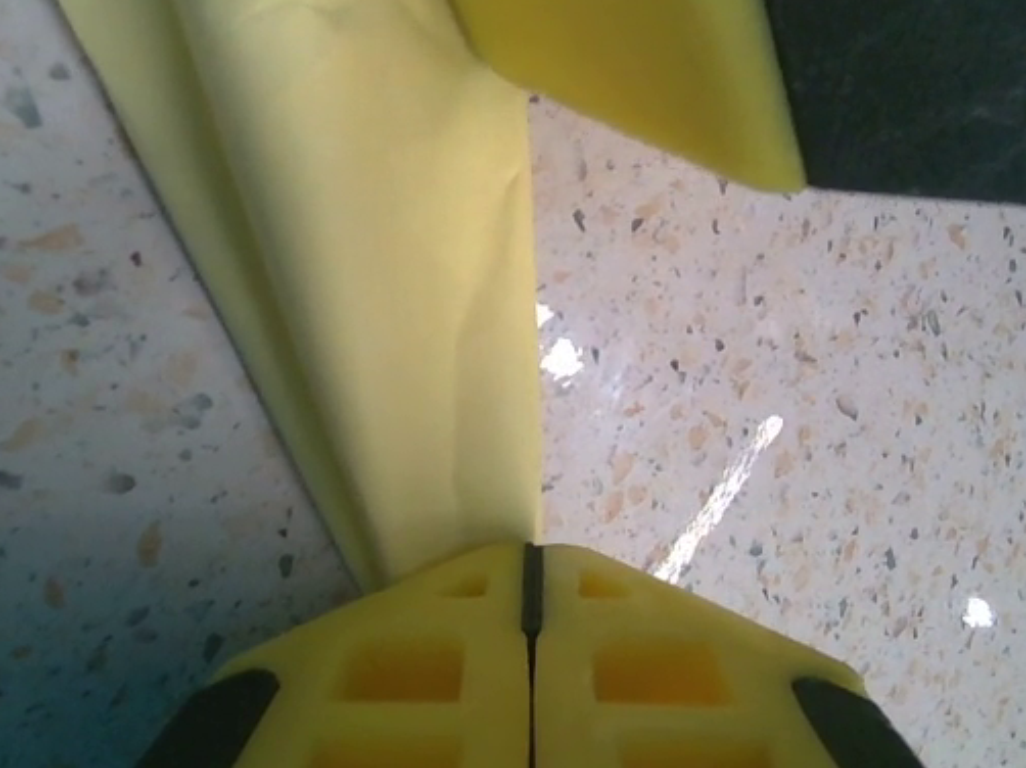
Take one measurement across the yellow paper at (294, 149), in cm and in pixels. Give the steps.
Actual size ≈ 3.5 cm
Edges: (169, 212), (474, 59)
Apparent size = sqrt((474 - 169)^2 + (212 - 59)^2) = 341 px
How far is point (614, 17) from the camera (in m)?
0.07
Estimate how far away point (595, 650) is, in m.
0.07
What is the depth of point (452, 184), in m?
0.09
